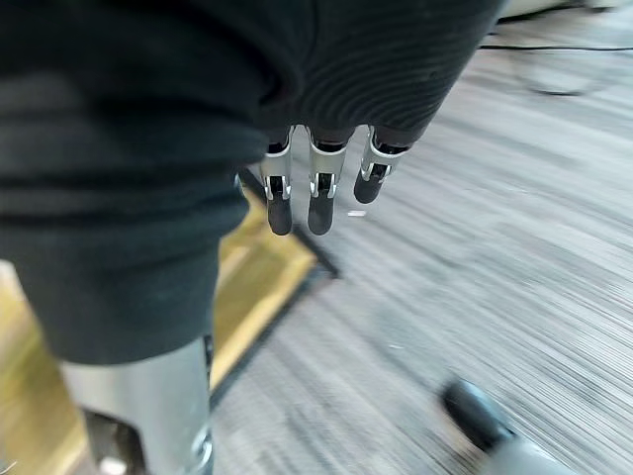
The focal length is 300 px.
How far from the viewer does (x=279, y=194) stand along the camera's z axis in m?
0.159

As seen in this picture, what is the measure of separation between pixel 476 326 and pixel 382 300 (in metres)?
0.168

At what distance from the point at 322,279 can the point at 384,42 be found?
61.0 cm

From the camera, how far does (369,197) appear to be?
0.166m

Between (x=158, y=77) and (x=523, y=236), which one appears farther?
(x=523, y=236)

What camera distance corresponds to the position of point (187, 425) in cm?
6.2

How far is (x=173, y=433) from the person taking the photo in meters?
0.060

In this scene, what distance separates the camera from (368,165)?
0.446ft

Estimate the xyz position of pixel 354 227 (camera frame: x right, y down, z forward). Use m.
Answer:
(0.105, -0.046, 0.675)

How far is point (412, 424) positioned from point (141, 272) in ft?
1.920

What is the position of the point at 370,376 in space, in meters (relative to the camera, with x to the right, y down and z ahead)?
(0.116, 0.241, 0.554)

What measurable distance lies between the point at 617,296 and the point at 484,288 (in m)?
0.196

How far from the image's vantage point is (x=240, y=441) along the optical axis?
1.923ft

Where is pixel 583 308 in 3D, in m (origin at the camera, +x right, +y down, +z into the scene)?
(0.455, 0.101, 0.487)

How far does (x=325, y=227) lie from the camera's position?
0.607 feet

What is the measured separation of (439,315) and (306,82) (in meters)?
0.575

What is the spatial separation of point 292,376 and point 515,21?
1006 millimetres

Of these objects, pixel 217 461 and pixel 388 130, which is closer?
pixel 388 130

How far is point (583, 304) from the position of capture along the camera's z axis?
19.27 inches

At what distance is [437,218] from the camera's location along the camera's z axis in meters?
0.621

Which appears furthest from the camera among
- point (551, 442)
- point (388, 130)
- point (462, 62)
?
point (551, 442)

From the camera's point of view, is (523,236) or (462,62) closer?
(462,62)

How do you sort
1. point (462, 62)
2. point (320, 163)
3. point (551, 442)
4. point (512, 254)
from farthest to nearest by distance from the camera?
point (512, 254), point (551, 442), point (320, 163), point (462, 62)
